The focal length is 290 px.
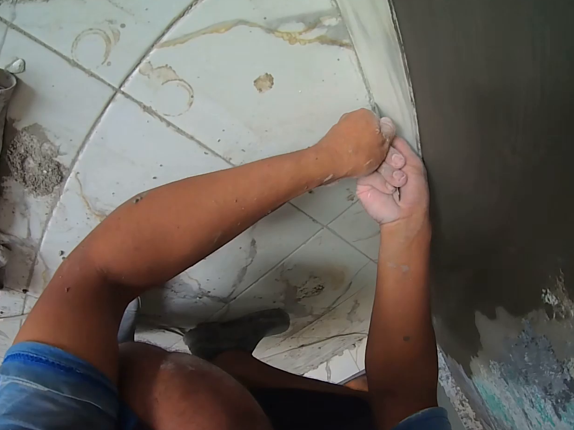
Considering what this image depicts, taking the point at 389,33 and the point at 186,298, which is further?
the point at 186,298

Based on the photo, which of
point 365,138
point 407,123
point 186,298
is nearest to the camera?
point 365,138

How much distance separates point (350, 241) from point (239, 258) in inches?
9.59

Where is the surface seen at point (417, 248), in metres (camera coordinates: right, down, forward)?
(0.144, 0.036, 0.292)

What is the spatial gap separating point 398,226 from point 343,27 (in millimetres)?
228

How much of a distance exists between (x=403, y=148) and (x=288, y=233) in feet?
0.842

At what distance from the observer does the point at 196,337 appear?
59.9 centimetres

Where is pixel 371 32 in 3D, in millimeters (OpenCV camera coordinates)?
(78, -173, 221)

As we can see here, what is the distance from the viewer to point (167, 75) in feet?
0.752

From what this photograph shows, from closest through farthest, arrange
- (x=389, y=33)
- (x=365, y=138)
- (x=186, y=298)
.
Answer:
1. (x=389, y=33)
2. (x=365, y=138)
3. (x=186, y=298)

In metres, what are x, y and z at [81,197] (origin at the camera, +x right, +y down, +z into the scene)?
(-0.244, -0.024, 0.274)

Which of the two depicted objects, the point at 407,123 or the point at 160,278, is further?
the point at 407,123

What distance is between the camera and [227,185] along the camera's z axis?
23.0 centimetres

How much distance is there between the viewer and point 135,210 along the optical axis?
19.9 centimetres

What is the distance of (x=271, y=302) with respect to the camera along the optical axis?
0.661m

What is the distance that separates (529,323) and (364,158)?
266 mm

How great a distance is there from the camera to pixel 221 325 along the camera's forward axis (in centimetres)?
64.6

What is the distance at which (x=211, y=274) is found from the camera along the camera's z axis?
0.488 metres

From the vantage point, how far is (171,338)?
2.042 ft

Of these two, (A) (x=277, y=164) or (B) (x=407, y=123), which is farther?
(B) (x=407, y=123)

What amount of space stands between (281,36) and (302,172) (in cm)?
14.1

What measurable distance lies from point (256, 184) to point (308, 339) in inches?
38.68

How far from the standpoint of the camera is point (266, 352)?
98.5 centimetres
